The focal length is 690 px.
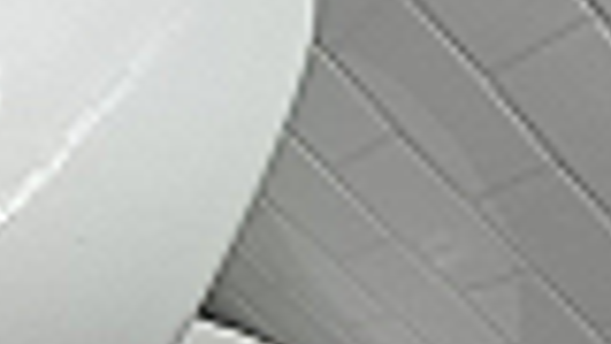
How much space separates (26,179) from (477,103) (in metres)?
0.309

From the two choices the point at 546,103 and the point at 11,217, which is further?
the point at 546,103

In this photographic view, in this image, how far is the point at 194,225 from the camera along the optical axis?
22.6 centimetres

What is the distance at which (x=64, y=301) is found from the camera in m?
0.191

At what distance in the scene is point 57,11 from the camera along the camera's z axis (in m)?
0.226

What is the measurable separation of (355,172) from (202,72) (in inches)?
11.14

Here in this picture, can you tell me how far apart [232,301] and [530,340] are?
12.01 inches

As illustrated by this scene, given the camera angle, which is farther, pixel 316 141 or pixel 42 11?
pixel 316 141

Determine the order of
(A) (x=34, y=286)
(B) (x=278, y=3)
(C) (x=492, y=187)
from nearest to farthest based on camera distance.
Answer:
(A) (x=34, y=286), (B) (x=278, y=3), (C) (x=492, y=187)

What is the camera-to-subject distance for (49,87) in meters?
0.214

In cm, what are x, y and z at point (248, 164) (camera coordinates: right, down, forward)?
(-2.1, -0.3, 25.2)

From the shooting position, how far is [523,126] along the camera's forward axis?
0.434 metres

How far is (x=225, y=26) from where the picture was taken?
268 mm

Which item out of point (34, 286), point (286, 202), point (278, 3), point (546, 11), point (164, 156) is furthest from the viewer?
point (286, 202)

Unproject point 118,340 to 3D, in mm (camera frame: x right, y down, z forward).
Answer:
(-54, 49, 197)

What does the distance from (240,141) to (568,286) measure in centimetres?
34.8

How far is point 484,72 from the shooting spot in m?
0.423

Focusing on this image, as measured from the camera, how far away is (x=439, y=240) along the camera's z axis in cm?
53.1

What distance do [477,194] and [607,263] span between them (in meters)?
0.103

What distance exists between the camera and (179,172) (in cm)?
23.0

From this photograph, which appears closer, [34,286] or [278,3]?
[34,286]

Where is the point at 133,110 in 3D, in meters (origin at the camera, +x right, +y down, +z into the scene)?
(-0.056, -0.020, 0.229)

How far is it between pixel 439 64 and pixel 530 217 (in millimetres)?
132
